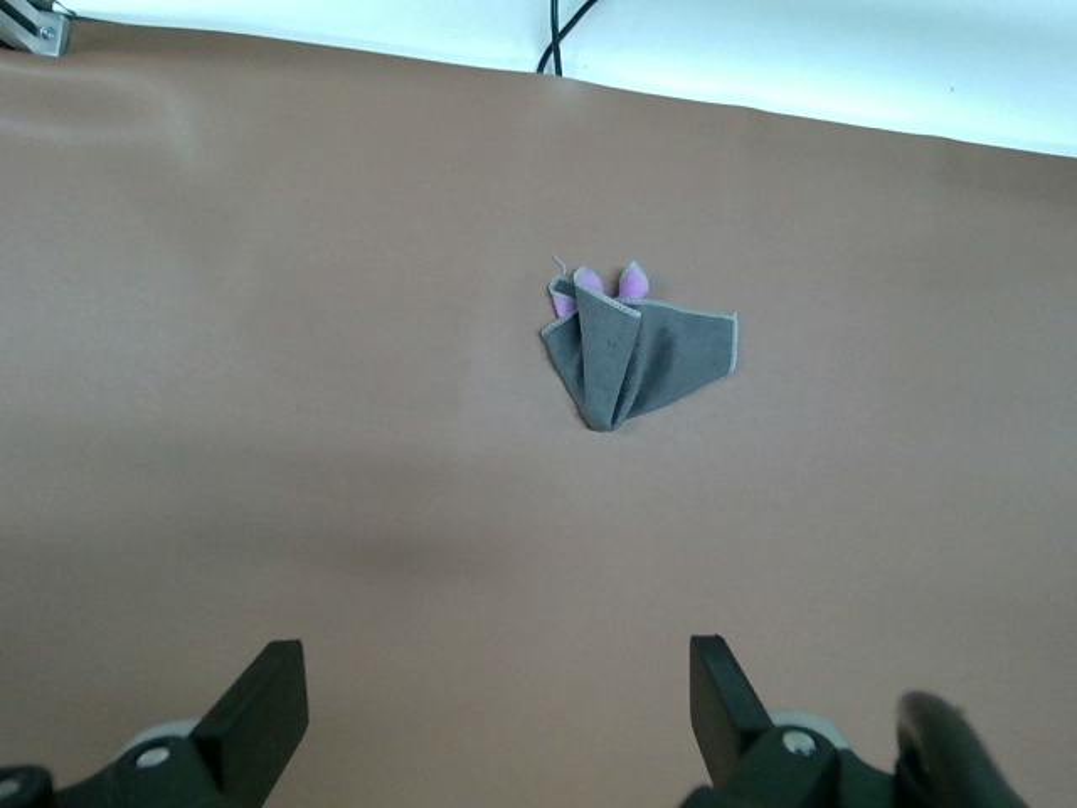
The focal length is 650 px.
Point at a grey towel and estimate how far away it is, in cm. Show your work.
Position in the image: (626, 357)
Endpoints: (542, 338), (706, 383)
Size in the image = √((706 − 542)² + (383 − 338)²) = 170 px
Real size ≈ 15.8 cm
Distance = focal length × real size / size in the image = 650 × 15.8 / 170 = 60.4 cm
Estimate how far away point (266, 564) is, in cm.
59.1
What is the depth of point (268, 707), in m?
0.128
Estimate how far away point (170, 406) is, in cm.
59.5
